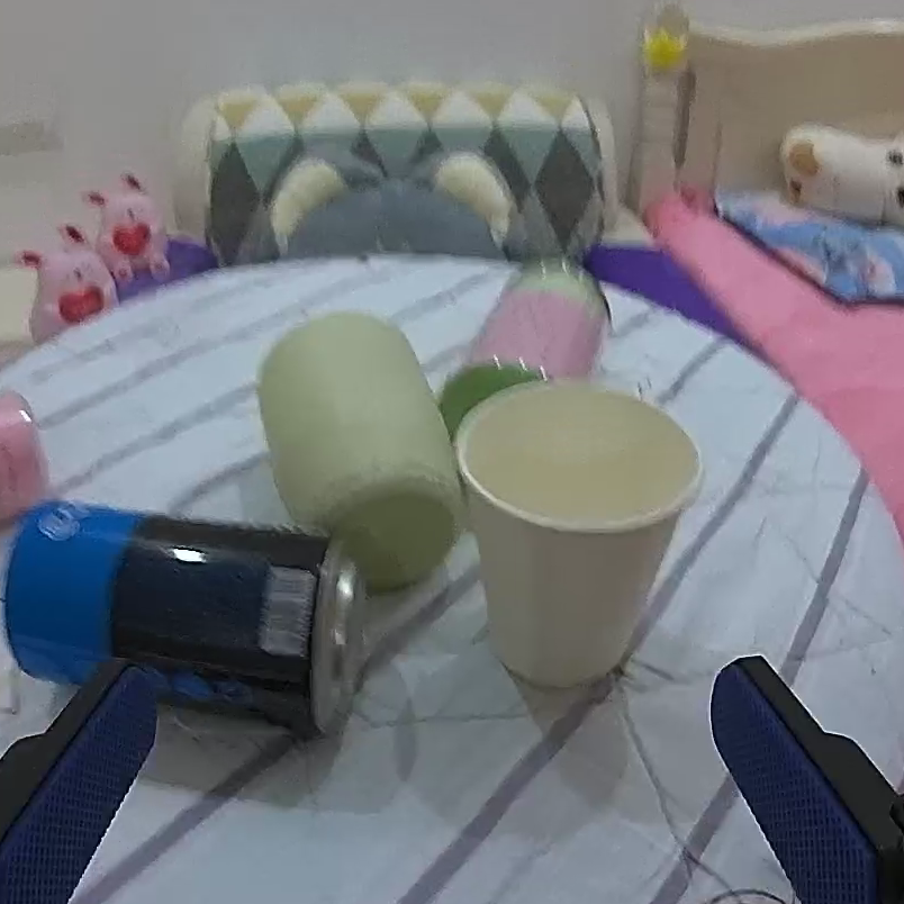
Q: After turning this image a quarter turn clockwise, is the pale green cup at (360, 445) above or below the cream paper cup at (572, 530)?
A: Above.
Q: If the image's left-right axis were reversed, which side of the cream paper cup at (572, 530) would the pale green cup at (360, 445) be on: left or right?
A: Right.
